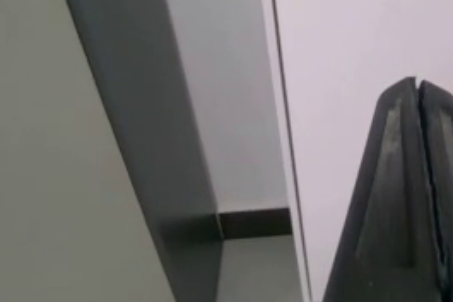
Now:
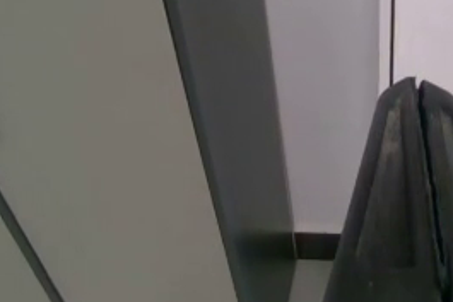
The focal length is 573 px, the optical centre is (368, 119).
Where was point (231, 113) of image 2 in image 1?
[137, 89]
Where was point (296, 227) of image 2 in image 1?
[219, 208]
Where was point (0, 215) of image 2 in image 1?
out of view
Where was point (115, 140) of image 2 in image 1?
[24, 120]
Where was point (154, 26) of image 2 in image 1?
[51, 4]
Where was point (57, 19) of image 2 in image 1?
out of view
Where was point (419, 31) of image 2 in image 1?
out of view
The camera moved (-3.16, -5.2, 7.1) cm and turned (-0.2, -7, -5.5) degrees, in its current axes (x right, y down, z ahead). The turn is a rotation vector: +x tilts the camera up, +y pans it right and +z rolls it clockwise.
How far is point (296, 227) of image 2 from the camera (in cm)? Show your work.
Match in image 1: (219, 208)
Lens distortion: small
Corrected for the turn = (219, 208) rotated by (0.2, 7, 5.5) degrees = (284, 193)
Disparity in y = 193 - 227 = -34 px
Pixels from centre = 193 - 119 = 74 px
Depth = (focal length * move down - pixels from centre * move ahead) / disparity = (573 * (-5.2) - 74 * 7.1) / (-34) = (-2979.6 - 525.4) / (-34) = -3505 / (-34) = 103.1 cm
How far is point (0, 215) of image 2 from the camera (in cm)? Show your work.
Match in image 1: out of view, so can't triangulate
Depth ~ 65.5 cm
